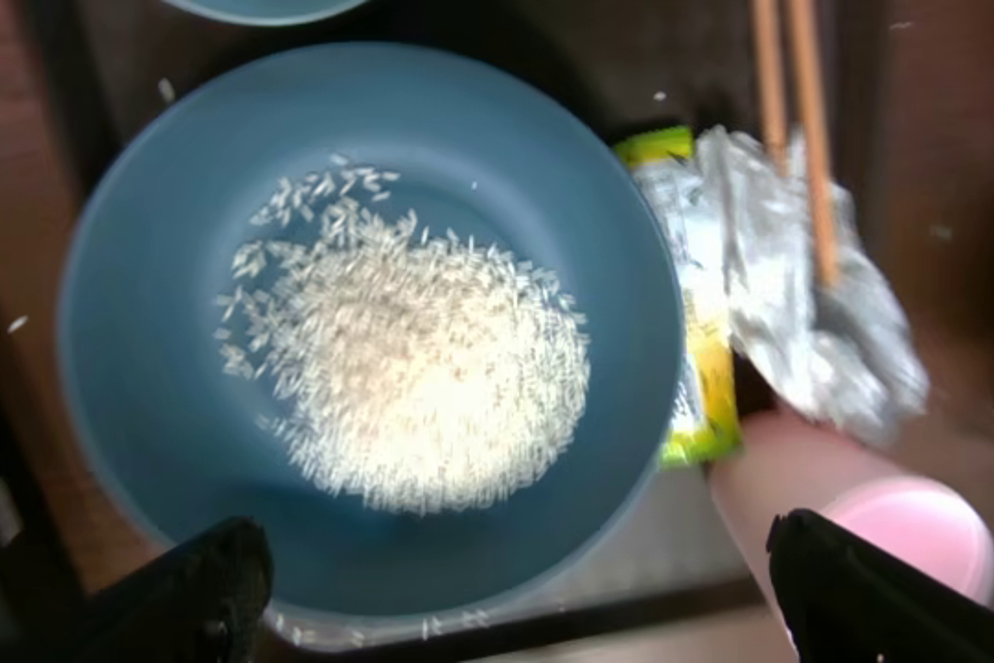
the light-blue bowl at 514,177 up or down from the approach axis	up
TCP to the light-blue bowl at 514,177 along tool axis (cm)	15.6
